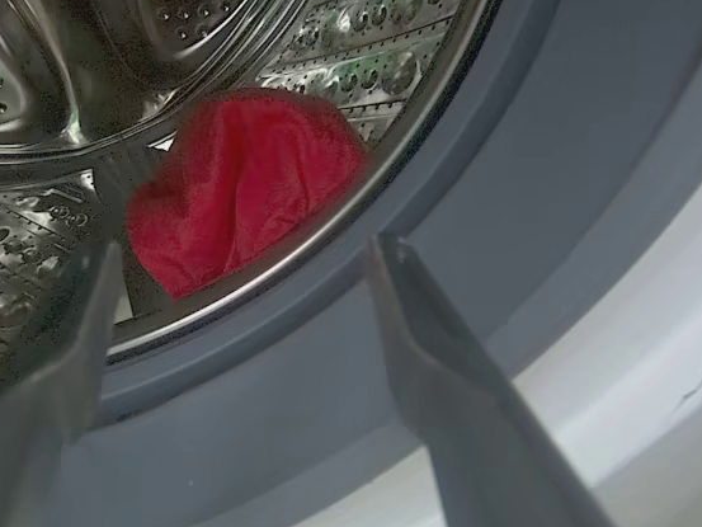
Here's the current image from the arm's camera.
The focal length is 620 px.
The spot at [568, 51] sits 20.0 centimeters from the camera.
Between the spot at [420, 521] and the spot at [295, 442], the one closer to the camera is the spot at [295, 442].
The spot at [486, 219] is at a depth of 22.3 centimeters.
